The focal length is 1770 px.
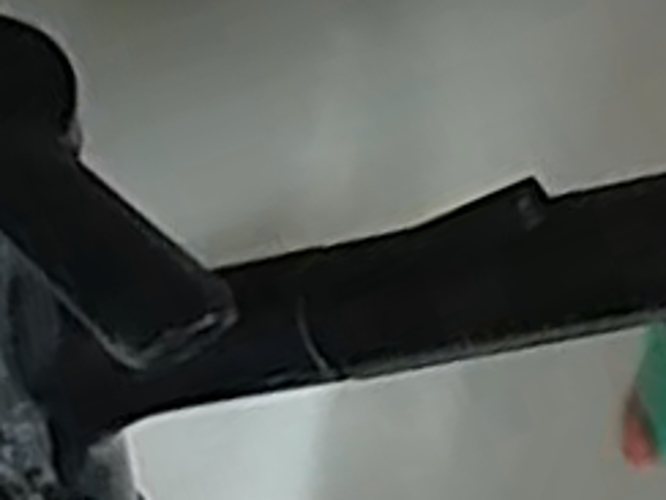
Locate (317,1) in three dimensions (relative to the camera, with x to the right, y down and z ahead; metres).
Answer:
(-0.005, -0.087, 0.621)

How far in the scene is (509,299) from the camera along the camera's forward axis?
1.174 ft

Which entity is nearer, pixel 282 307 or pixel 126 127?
pixel 282 307

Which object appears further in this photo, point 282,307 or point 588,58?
point 588,58

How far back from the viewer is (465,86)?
24.64 inches

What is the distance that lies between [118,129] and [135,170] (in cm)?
1.5

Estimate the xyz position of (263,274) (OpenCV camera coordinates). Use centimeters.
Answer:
(-1.5, 0.5, 38.5)

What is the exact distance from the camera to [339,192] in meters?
0.618

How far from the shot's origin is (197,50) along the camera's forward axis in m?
0.617

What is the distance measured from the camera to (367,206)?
24.38 inches

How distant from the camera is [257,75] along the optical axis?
61.8 cm

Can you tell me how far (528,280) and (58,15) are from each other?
304 millimetres

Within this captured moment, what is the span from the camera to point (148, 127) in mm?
612

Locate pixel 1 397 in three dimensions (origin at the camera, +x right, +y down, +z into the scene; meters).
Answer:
(-0.071, 0.032, 0.390)

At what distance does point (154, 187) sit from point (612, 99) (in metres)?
0.165

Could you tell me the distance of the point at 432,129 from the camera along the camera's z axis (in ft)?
2.045

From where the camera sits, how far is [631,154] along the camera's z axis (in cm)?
62.9

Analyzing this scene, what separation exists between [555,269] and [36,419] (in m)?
0.122

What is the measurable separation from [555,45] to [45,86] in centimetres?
31.3
